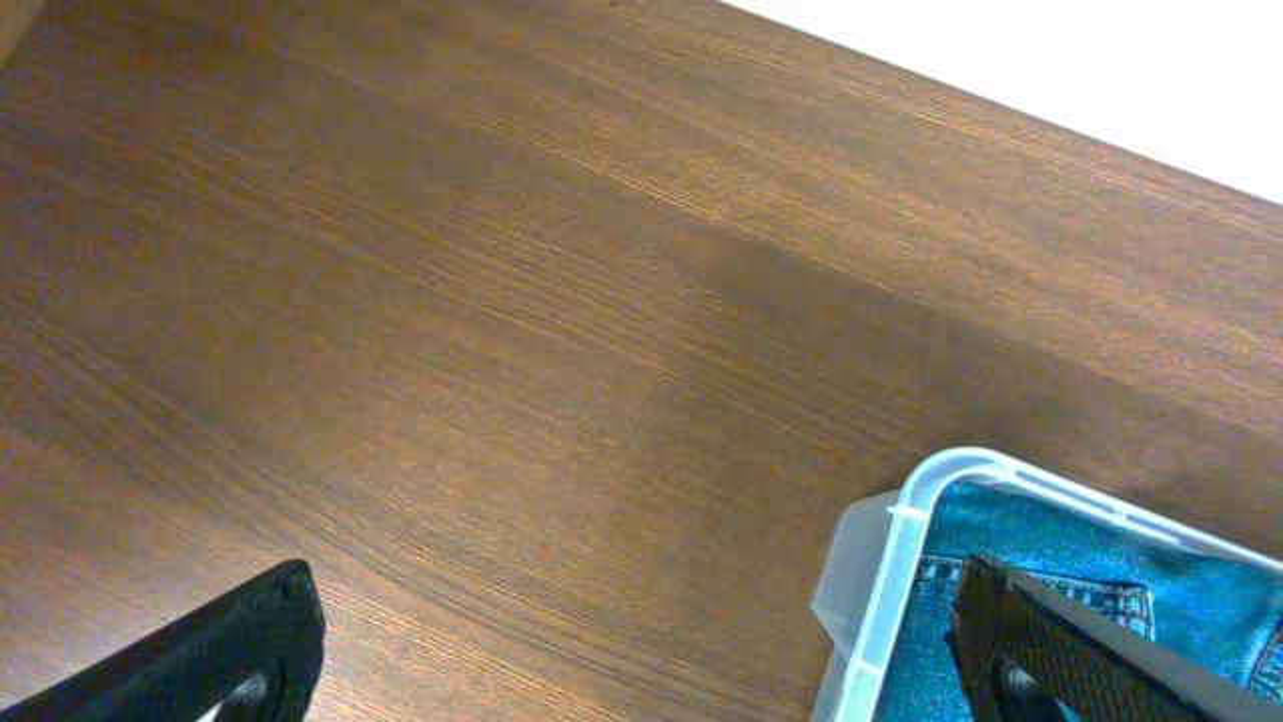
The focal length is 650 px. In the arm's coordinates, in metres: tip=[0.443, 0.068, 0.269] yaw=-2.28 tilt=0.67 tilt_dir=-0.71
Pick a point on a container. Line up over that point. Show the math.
Container: pixel (885, 518)
Spot straight below the gripper: (640, 528)
Error right in the image ≈ 0.093 m
Error up in the image ≈ 0.008 m
Image right, in the arm's axes = (cos(yaw), sin(yaw)) = (cos(-2.28), sin(-2.28)) = (-0.651, -0.759)
Image up, in the arm's axes = (-sin(yaw), cos(yaw)) = (0.759, -0.651)
Move = error right · image right + error up · image up = 0.093 · (-0.651, -0.759) + 0.008 · (0.759, -0.651) = (-0.054, -0.076) m
New position = tip + move = (0.443, 0.068) + (-0.054, -0.076) = (0.389, -0.008) m
Distance to move = √((-0.054)² + (-0.076)²) = 0.093 m
Lined up before the move (within 0.02 m)? 0.093 ≥ 0.02, so no
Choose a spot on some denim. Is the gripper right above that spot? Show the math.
Denim: pixel (1199, 602)
Spot straight below the gripper: (640, 528)
Error right in the image ≈ 0.196 m
Error up in the image ≈ -0.021 m
Image right, in the arm's axes = (cos(yaw), sin(yaw)) = (cos(-2.28), sin(-2.28)) = (-0.651, -0.759)
Image up, in the arm's axes = (-sin(yaw), cos(yaw)) = (0.759, -0.651)
Move = error right · image right + error up · image up = 0.196 · (-0.651, -0.759) + (-0.021) · (0.759, -0.651) = (-0.144, -0.135) m
New position = tip + move = (0.443, 0.068) + (-0.144, -0.135) = (0.299, -0.067) m
Distance to move = √((-0.144)² + (-0.135)²) = 0.197 m
Lined up (within 0.02 m)? 0.197 ≥ 0.02, so no
